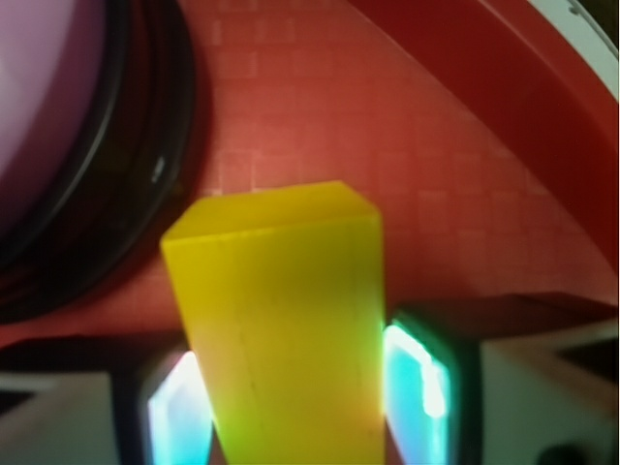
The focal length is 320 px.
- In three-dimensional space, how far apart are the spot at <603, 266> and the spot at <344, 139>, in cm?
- About 7 centimetres
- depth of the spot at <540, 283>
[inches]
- About 3 inches
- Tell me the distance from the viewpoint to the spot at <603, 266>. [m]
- About 0.07 metres
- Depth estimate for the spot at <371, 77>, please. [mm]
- About 71 millimetres
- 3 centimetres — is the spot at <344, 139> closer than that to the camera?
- No
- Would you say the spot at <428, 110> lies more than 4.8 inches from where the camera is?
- No
